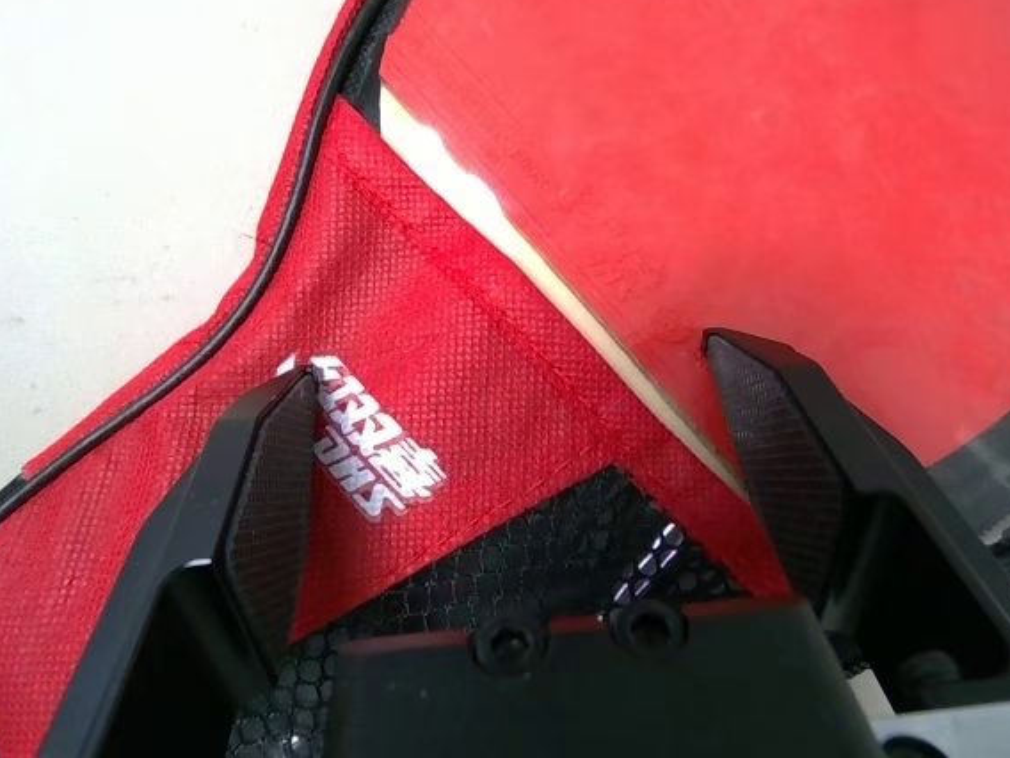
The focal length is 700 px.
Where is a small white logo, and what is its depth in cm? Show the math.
Location: (367, 435)
Opposite edges: (329, 471), (386, 412)
Apparent span = √((386 - 329)² + (471 - 412)²) = 82 px
Actual span ≈ 1.7 cm
Depth = focal length · actual span / apparent span = 700 · 1.7 / 82 = 14.5 cm
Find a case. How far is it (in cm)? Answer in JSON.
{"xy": [420, 367], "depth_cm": 14.5}
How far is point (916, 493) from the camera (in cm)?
8.2
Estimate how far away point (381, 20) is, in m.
0.155
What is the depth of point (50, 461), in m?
0.152
